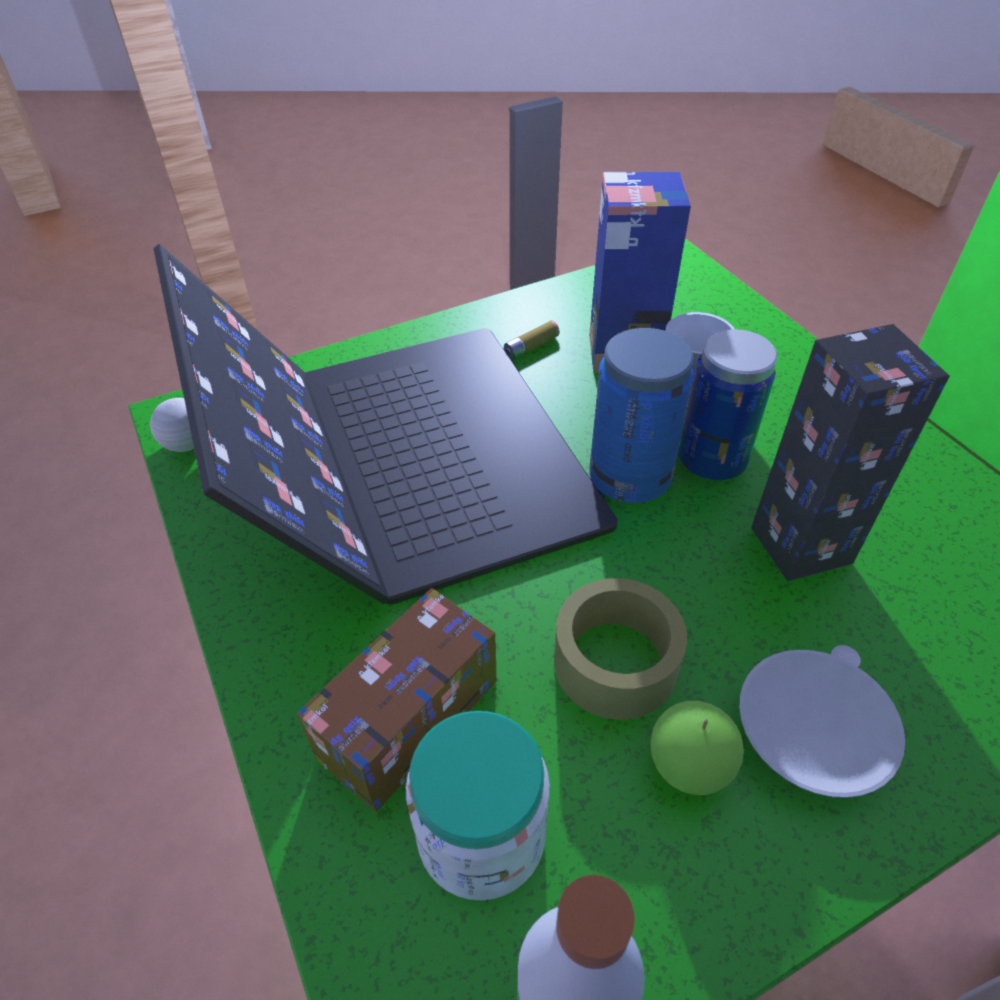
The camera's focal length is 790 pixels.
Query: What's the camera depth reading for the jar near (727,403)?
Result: 70.7 centimeters
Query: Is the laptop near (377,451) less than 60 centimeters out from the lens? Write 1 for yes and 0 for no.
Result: 0
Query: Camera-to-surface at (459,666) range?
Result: 56.4 centimeters
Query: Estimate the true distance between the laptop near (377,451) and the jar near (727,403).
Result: 34.2 centimeters
